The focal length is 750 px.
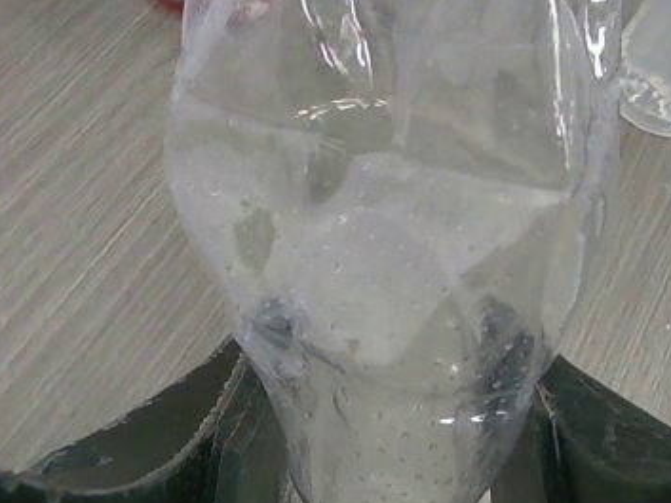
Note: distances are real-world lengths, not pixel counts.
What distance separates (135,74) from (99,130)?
0.035m

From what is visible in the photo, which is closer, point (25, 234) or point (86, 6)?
point (25, 234)

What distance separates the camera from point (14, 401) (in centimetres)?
29.2

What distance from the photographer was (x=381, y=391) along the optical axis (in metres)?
0.088

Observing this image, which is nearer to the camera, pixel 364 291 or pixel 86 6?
pixel 364 291

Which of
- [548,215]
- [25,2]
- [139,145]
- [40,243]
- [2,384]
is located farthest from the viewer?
[25,2]

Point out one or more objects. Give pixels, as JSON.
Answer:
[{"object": "crumpled clear colourless plastic bottle", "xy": [388, 150]}]

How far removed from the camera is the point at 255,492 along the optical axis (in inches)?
3.72

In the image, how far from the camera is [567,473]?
0.230 feet

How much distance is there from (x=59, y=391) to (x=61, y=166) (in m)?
0.102

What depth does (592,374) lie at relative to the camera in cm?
31.2

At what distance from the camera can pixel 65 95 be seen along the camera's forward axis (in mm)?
354

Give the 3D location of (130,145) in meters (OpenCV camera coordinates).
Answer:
(-0.092, -0.048, 0.344)

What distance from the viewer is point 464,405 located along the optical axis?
87 millimetres

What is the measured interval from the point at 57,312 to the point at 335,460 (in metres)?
0.239

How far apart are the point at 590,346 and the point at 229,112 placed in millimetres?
266

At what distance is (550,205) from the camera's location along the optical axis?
79mm

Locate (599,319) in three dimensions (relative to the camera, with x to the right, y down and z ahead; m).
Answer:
(0.117, 0.030, 0.323)
